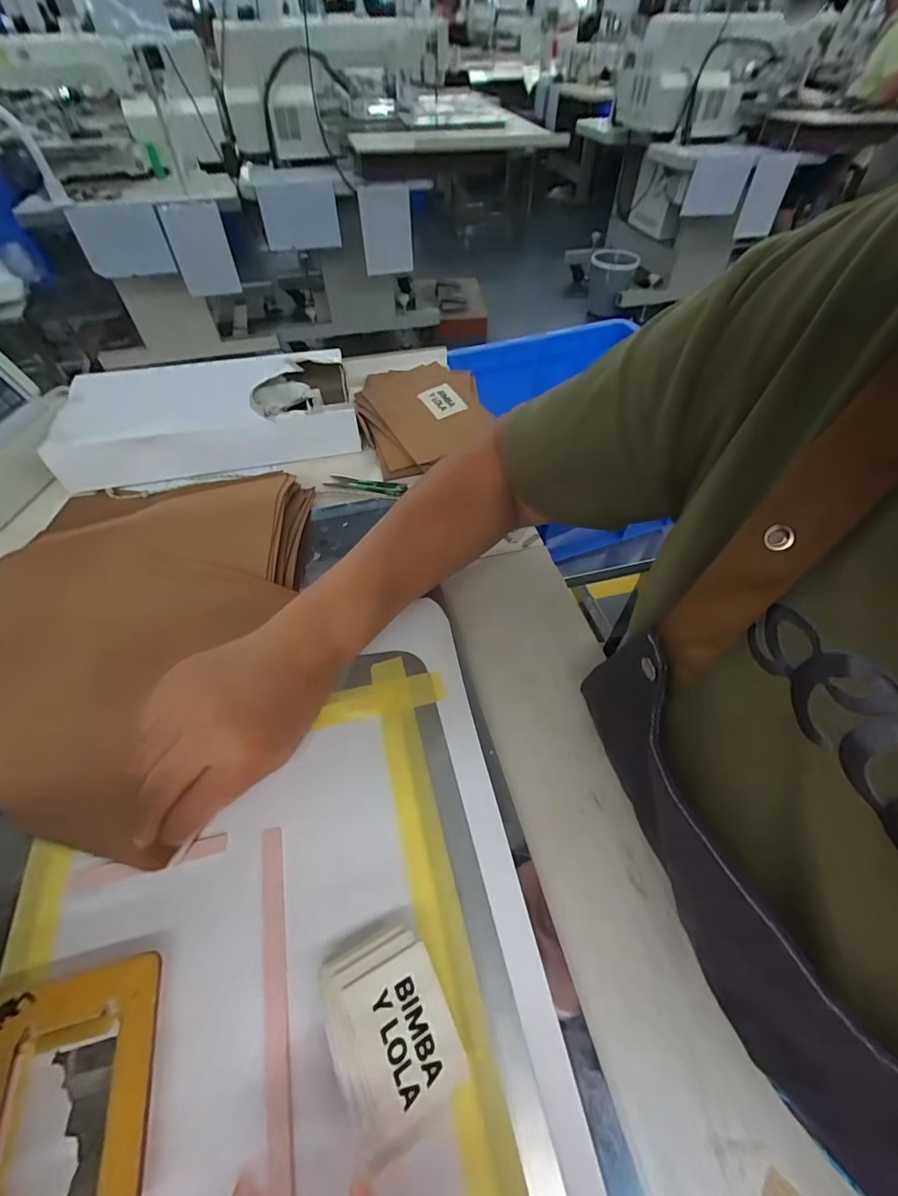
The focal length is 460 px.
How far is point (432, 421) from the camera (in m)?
0.530
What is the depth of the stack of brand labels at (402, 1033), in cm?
21.2
